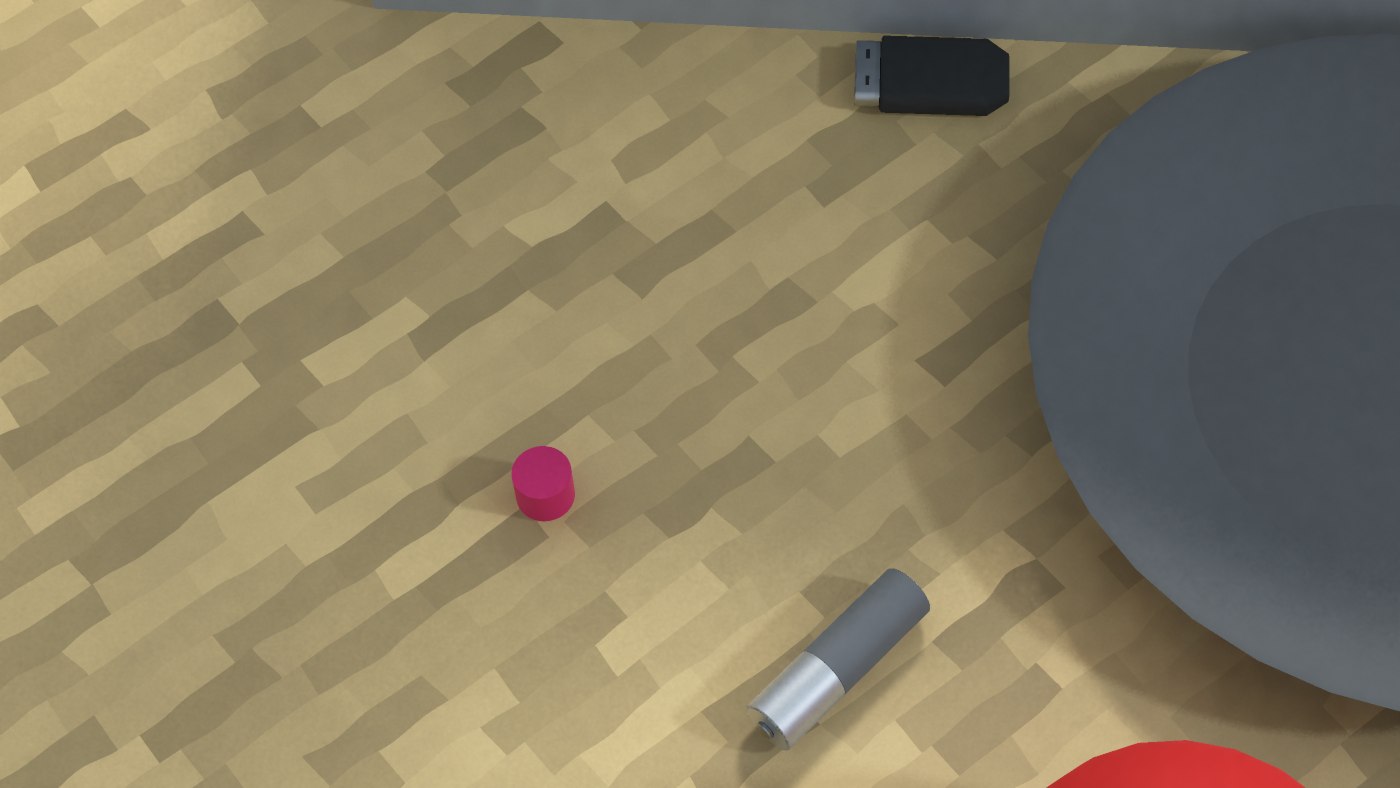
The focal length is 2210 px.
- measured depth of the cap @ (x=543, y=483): 54.7 centimeters
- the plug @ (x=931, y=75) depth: 61.5 centimeters
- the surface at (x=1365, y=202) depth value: 59.4 centimeters
